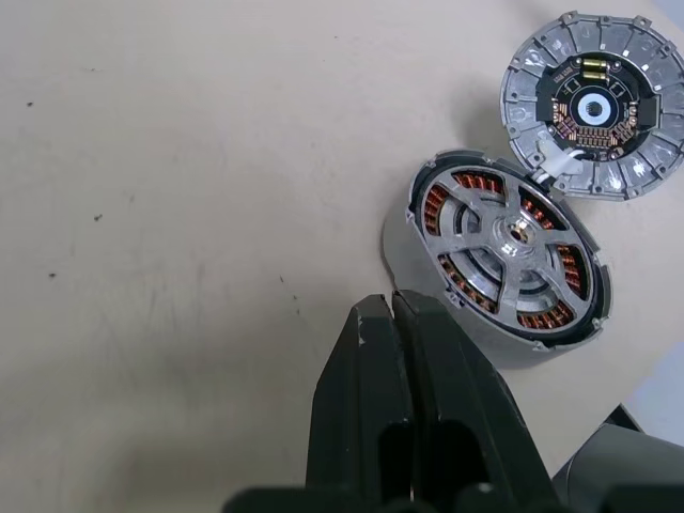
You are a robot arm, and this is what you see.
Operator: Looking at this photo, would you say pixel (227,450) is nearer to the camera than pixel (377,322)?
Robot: No
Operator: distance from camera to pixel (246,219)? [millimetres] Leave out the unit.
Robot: 148
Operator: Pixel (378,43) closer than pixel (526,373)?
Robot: No
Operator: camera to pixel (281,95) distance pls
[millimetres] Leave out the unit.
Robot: 185
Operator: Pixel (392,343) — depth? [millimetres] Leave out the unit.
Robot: 74
